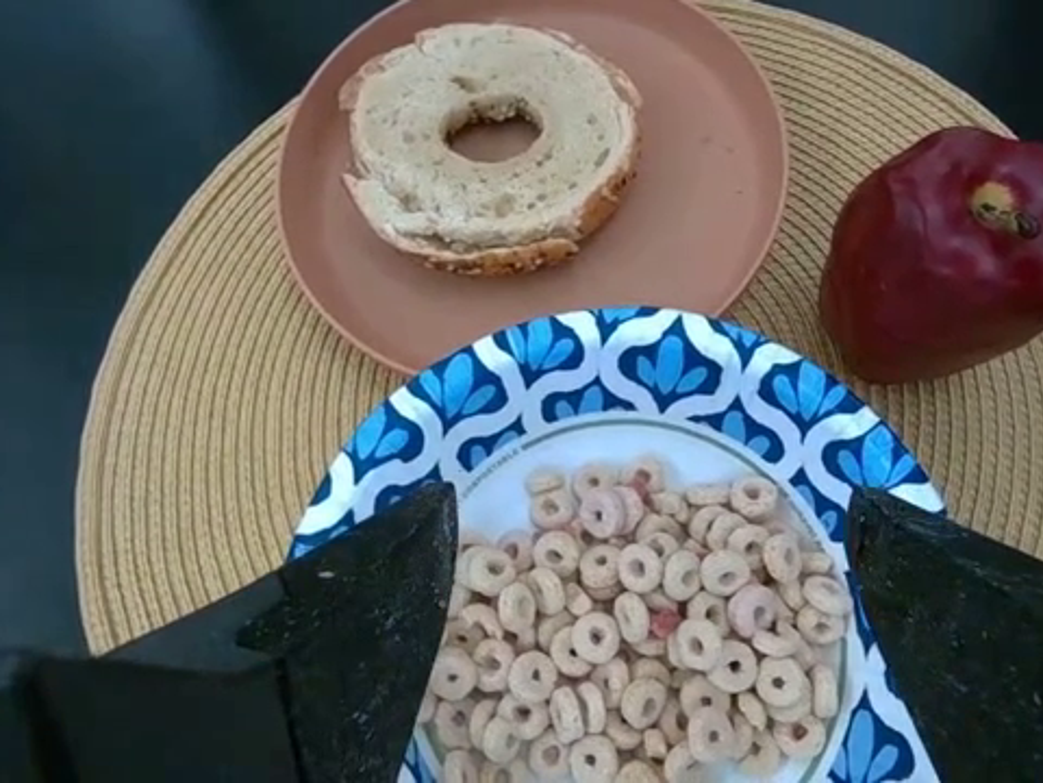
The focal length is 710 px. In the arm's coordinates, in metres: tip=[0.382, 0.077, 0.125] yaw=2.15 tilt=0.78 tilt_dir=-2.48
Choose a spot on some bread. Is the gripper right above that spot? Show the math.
Bread: at (487, 218)
Spot straight below the gripper: (657, 598)
Gap right in the picture ~ -0.055 m
Gap up in the picture ~ 0.124 m
Picture right, in the arm's axes = (cos(yaw), sin(yaw)) = (cos(2.15), sin(2.15)) = (-0.547, 0.837)
Picture up, in the arm's axes = (-sin(yaw), cos(yaw)) = (-0.837, -0.547)
Move = gap right * picture right + gap up * picture up = -0.055 * (-0.547, 0.837) + 0.124 * (-0.837, -0.547) = (-0.074, -0.114) m
Target = tip + move = (0.382, 0.077) + (-0.074, -0.114) = (0.308, -0.037) m
Length of the move = sqrt((-0.074)**2 + (-0.114)**2) = 0.136 m
Lined up (within 0.02 m)? 0.136 >= 0.02, so no
